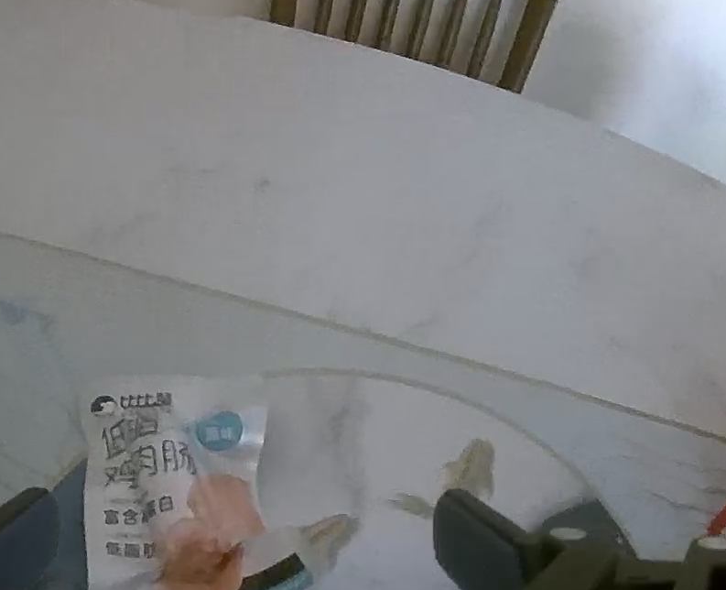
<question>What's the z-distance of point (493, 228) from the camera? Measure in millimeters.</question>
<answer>It's roughly 377 mm from the lens.</answer>
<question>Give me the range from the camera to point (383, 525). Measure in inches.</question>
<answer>It's about 9.1 in away.</answer>
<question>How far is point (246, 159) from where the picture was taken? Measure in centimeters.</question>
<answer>Roughly 36.9 cm.</answer>
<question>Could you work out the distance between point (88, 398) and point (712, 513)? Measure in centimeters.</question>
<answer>About 27.3 cm apart.</answer>
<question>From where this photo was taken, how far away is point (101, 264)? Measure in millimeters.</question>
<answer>The depth is 288 mm.</answer>
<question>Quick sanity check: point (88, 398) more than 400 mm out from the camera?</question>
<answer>no</answer>
